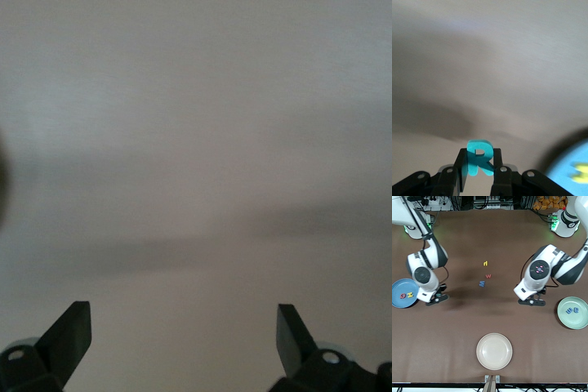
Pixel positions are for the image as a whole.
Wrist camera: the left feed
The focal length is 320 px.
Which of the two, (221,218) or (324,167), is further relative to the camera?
(221,218)

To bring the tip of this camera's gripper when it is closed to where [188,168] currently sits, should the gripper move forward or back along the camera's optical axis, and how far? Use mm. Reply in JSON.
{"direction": "forward", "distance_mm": 125}

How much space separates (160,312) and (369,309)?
0.693 feet

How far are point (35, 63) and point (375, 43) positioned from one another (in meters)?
0.285

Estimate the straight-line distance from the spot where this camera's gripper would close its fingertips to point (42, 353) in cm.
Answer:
7.1

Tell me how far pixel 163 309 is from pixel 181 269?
52mm

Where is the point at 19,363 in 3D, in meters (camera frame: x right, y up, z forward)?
(-0.056, -0.053, 0.101)

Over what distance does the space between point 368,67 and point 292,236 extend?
0.156 m

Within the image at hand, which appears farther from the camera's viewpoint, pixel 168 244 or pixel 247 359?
pixel 247 359

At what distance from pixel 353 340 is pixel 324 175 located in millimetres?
178

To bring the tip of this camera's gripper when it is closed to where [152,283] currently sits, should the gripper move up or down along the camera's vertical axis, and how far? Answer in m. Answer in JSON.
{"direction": "down", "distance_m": 0.026}

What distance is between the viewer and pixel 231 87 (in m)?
0.267

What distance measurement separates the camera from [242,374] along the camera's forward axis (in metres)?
0.342

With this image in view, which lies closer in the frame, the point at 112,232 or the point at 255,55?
the point at 255,55

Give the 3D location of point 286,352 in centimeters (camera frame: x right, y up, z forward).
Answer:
(3.8, -6.5, 13.0)

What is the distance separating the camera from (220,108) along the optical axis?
27.2 centimetres

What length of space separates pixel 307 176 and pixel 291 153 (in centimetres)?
2.5

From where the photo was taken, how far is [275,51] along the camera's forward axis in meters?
0.256

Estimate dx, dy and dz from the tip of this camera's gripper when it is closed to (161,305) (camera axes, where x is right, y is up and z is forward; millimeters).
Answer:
(-29, -51, 166)

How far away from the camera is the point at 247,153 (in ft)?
0.918

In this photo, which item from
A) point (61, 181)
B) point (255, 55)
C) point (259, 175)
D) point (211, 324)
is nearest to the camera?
point (255, 55)

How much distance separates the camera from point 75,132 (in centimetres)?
29.2

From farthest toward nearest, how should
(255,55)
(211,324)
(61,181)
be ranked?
1. (211,324)
2. (61,181)
3. (255,55)

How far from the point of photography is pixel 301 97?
0.864 feet

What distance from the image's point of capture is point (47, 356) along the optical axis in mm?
113

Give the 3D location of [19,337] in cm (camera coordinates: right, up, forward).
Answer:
(-20.0, -16.1, 36.0)

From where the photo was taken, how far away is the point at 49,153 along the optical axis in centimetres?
29.9
